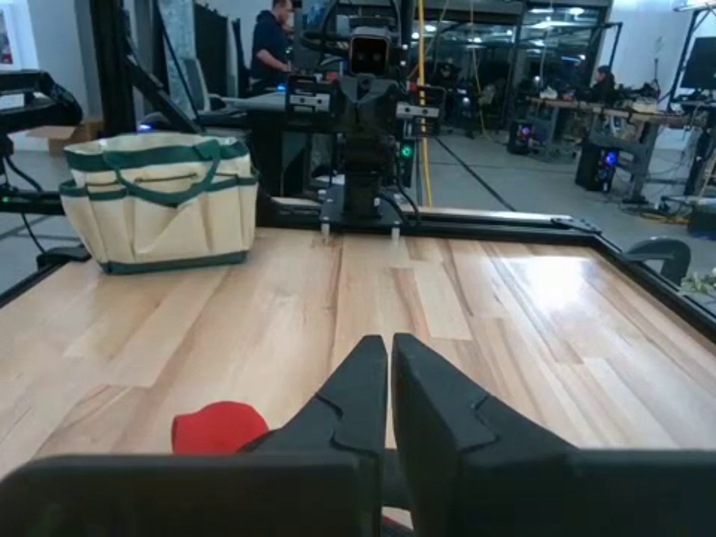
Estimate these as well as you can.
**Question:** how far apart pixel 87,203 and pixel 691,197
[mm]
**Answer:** 5064 mm

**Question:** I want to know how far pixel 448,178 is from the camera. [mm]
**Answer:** 5195 mm

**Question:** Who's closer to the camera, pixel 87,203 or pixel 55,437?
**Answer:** pixel 55,437

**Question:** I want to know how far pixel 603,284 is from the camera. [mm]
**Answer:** 632 mm

